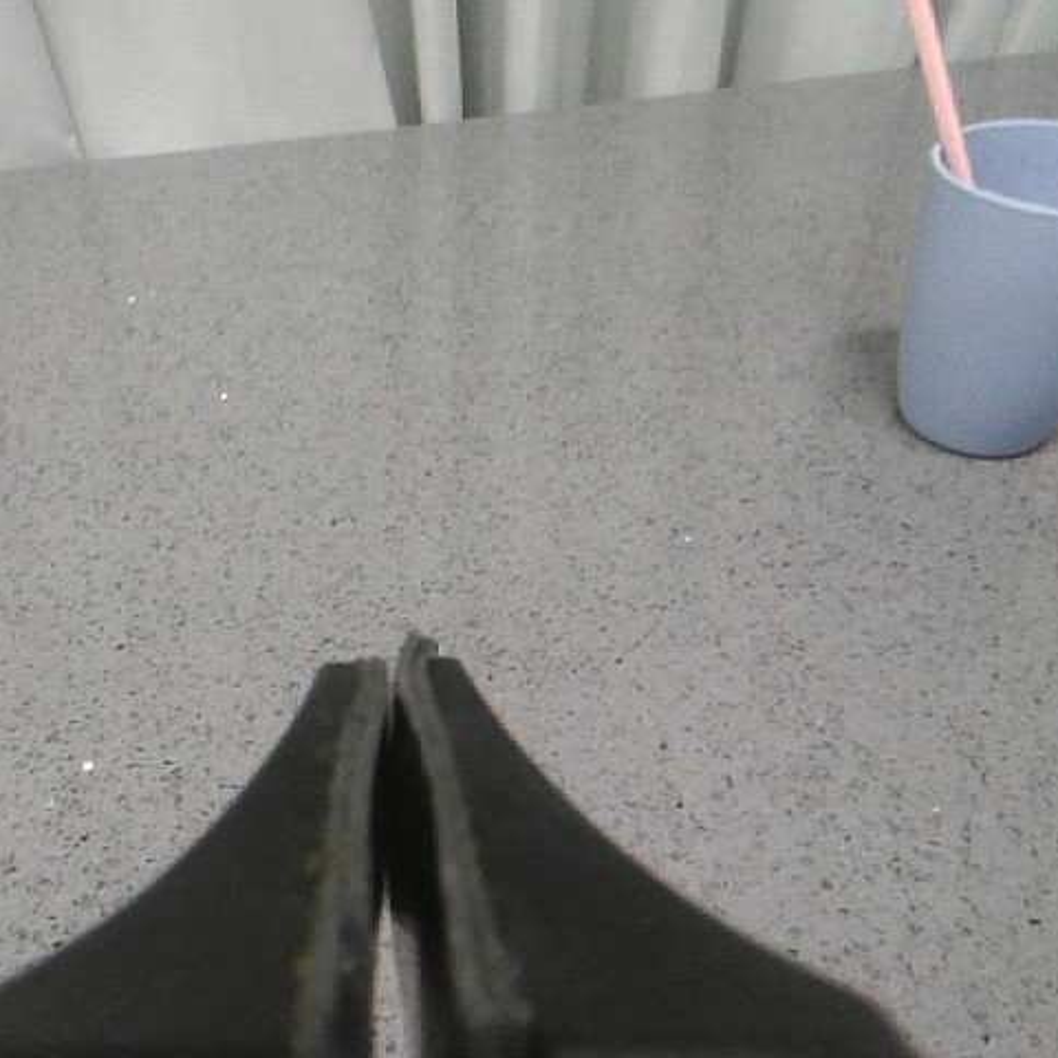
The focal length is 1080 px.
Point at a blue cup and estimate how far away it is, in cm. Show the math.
Pixel: (995, 329)
Endpoints: (994, 122), (994, 455)
Size in pixels = 455 - 122 = 333 px
Actual size: about 11.9 cm
Depth = focal length * actual size / size in pixels = 1080 * 11.9 / 333 = 38.6 cm
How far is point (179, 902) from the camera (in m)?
0.069
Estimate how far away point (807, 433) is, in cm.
42.4
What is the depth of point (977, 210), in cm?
34.9
